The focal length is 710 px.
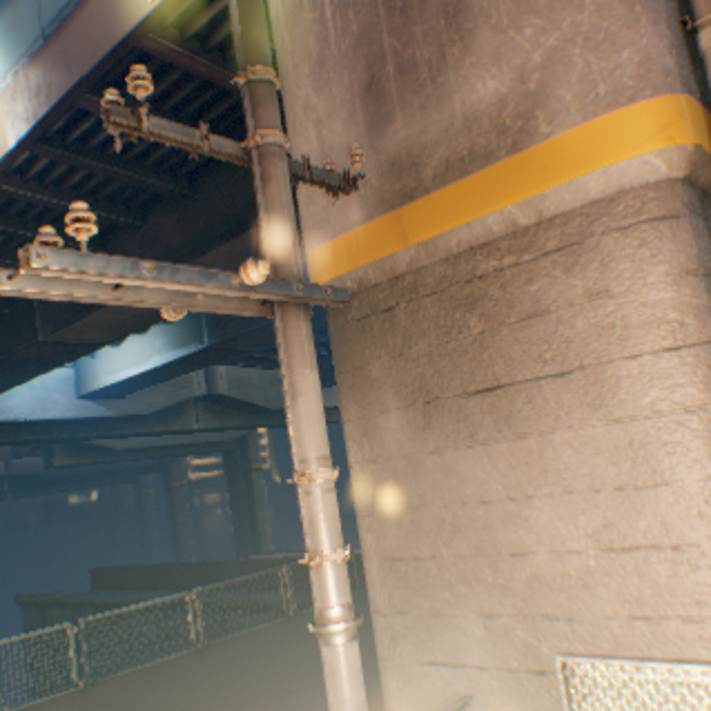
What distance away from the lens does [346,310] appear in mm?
6024

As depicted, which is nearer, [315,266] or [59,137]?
[315,266]

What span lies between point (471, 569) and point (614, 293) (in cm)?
219

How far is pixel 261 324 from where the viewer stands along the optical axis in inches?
830

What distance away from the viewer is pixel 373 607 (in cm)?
582

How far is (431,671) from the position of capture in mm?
5349

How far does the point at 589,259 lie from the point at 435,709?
137 inches

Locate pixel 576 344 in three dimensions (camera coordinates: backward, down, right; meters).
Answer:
(-4.68, -0.06, 1.43)

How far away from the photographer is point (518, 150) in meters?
4.94

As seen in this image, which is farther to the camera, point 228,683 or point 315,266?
point 228,683

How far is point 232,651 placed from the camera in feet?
43.3

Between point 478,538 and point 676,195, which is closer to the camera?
point 676,195

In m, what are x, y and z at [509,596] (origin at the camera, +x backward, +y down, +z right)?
(-4.94, 1.70, 1.07)

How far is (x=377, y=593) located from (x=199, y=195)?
10.4 meters

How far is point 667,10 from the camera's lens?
460cm

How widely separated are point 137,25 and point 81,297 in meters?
7.67

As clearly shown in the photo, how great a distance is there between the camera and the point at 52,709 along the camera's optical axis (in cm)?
1097

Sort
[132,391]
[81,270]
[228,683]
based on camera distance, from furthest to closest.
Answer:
[132,391]
[228,683]
[81,270]

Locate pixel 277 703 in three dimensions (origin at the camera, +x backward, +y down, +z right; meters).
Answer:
(-9.65, 4.84, -1.09)

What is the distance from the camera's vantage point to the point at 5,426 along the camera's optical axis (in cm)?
2727

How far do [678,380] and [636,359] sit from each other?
0.88ft

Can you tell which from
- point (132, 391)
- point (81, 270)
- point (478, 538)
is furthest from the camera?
point (132, 391)

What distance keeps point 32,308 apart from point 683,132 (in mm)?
18117
